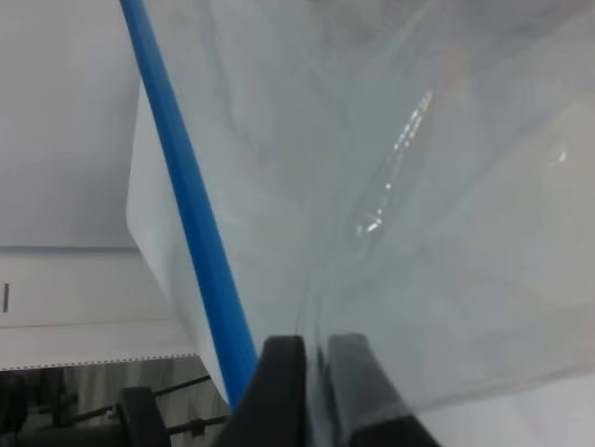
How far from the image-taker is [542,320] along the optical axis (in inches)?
10.26

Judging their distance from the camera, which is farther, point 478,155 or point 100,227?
point 100,227

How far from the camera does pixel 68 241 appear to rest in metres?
0.882

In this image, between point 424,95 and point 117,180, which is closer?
point 424,95

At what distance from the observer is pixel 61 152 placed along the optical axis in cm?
81.2

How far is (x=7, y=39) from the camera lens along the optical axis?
2.383 feet

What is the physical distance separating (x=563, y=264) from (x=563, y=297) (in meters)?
0.012

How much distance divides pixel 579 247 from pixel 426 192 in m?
0.075

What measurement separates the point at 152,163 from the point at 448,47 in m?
0.486

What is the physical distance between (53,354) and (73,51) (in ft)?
2.778

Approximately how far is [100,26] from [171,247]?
0.875 ft

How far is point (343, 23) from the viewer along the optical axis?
0.371 meters

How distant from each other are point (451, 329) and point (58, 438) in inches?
8.54

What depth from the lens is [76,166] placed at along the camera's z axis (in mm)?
828

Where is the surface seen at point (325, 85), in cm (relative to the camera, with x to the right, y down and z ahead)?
(1.5, -7.5, 37.6)

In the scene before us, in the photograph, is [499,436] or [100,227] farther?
[100,227]

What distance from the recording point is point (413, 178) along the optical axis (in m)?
0.314

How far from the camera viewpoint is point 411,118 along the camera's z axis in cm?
32.0

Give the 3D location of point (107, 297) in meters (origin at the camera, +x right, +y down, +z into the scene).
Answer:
(-0.385, 0.150, 1.404)

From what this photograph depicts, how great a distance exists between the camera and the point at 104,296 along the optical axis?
1401 millimetres

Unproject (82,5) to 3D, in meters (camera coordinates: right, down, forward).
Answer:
(-0.229, -0.233, 0.736)
